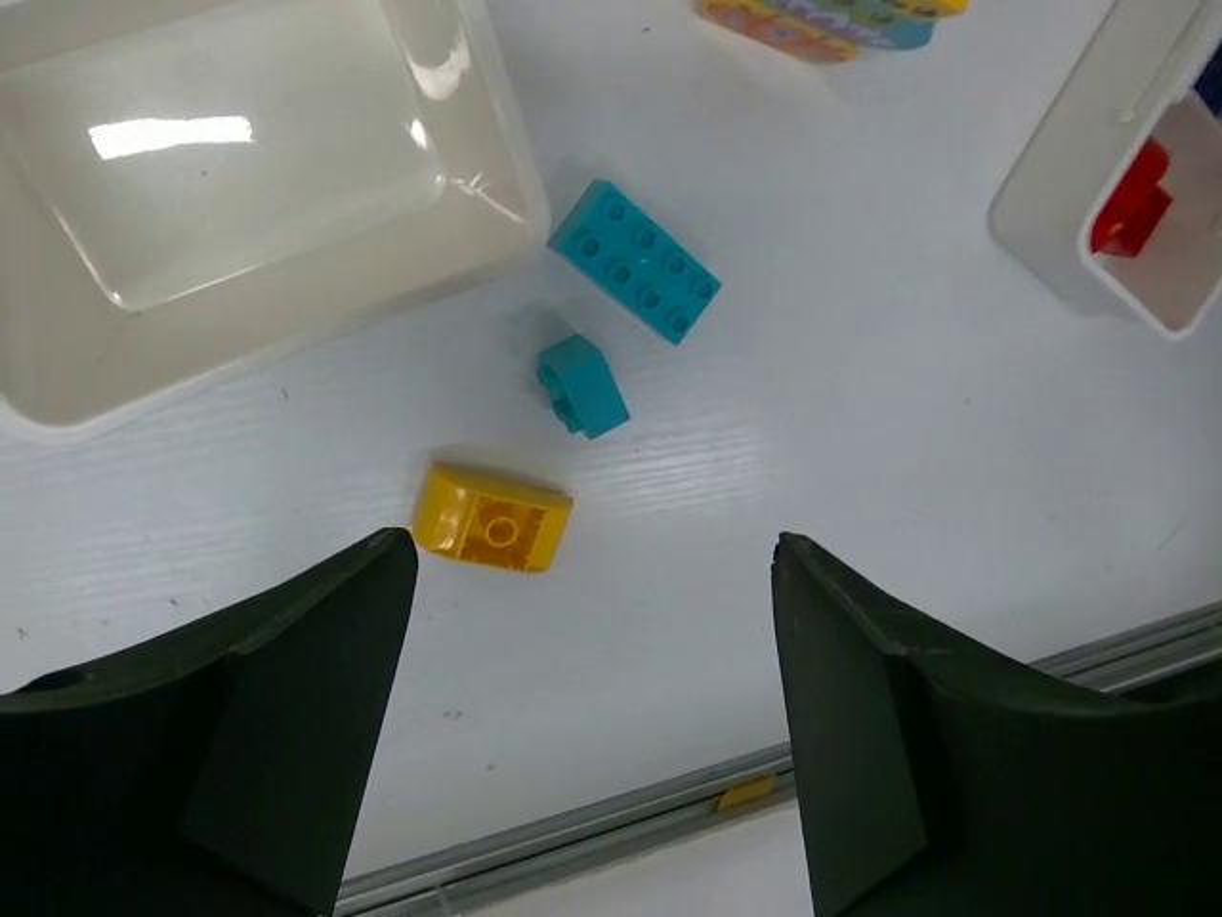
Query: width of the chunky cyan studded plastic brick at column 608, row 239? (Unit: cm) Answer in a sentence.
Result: Width-wise, the chunky cyan studded plastic brick at column 608, row 239 comes in at 3 centimeters.
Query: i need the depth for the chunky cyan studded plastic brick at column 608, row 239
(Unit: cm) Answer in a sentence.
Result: The chunky cyan studded plastic brick at column 608, row 239 sits 28 centimeters from the camera.
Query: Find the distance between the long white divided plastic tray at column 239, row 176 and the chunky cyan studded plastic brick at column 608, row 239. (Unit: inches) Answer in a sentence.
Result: The distance from the long white divided plastic tray at column 239, row 176 to the chunky cyan studded plastic brick at column 608, row 239 is 5 inches.
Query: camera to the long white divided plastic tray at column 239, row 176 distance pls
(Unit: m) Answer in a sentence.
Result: The distance from the camera to the long white divided plastic tray at column 239, row 176 is 0.25 meters.
